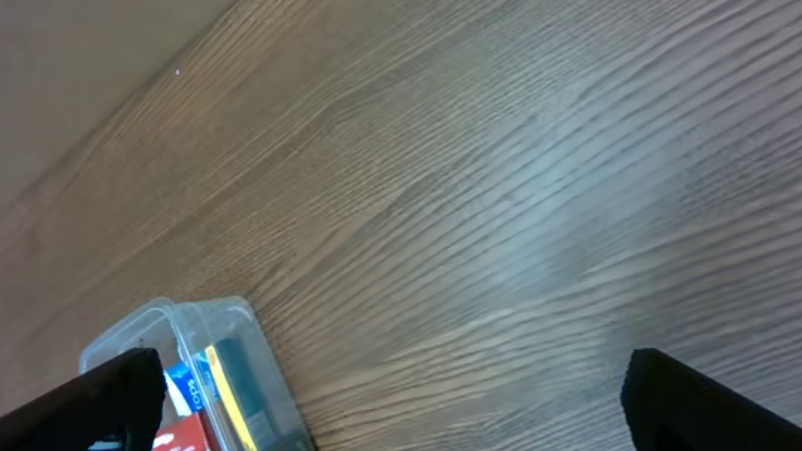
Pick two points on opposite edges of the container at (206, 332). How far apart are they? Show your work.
Physical span ≈ 19.3 cm
Edges: (130, 314), (310, 437)
Span in pixels = sqrt((310 - 130)^2 + (437 - 314)^2) = 218 px
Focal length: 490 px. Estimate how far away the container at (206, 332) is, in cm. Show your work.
Depth = focal length * physical span / span in pixels = 490 * 19.3 / 218 = 43.4 cm
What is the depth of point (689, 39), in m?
0.320
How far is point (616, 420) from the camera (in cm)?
33.6
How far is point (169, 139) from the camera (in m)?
0.522
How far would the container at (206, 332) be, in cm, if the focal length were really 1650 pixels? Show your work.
Depth = focal length * physical span / span in pixels = 1650 * 19.3 / 218 = 146.1 cm
